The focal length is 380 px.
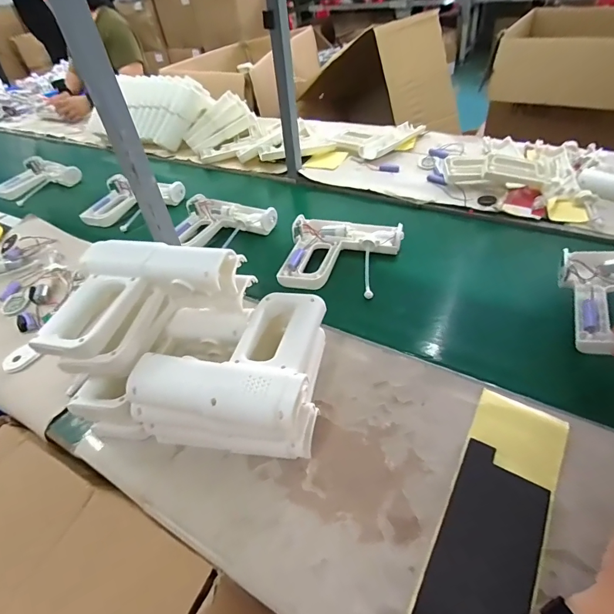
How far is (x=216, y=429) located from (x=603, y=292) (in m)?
0.568

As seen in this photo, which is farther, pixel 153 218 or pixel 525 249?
pixel 525 249

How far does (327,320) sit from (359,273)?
0.114m

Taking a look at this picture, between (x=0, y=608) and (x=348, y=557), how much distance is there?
42.4cm

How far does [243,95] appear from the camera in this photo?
53.86 inches

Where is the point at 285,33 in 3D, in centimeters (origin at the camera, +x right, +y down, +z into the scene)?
(-4.3, -55.0, 77.3)

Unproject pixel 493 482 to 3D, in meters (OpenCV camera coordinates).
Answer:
(0.209, 0.195, 0.428)

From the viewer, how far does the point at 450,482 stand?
0.430 m

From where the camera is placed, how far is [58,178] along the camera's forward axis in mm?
1159

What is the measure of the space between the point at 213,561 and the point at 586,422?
1.517 ft

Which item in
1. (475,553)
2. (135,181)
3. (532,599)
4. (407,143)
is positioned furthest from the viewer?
(407,143)

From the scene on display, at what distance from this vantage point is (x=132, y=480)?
0.477 meters

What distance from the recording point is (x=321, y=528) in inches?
16.63

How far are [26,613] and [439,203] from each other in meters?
0.940

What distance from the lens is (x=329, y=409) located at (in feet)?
1.691

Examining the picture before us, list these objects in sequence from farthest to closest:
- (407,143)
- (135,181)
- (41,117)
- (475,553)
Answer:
(41,117) → (407,143) → (135,181) → (475,553)

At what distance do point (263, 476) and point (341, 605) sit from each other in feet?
0.510

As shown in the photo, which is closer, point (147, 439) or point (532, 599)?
point (532, 599)

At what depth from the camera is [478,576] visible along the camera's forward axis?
1.259 ft

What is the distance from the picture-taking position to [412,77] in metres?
1.430

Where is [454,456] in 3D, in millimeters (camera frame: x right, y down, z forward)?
(172, 175, 450)

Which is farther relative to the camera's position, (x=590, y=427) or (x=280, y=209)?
(x=280, y=209)

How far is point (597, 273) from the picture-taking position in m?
0.581
